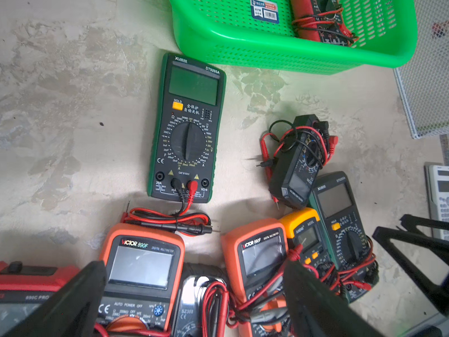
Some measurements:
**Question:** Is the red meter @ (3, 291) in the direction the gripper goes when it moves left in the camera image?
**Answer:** Yes.

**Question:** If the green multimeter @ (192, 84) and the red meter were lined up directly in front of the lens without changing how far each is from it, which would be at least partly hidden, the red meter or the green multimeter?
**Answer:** The green multimeter.

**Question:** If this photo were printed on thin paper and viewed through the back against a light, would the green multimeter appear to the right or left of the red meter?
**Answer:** Left.

